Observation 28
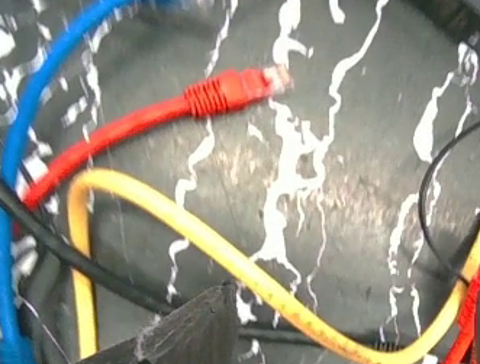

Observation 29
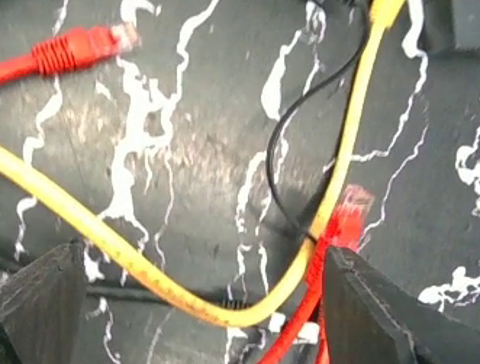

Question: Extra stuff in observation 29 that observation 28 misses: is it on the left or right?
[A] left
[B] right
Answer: [B]

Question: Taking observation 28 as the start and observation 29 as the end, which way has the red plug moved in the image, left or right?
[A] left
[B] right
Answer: [A]

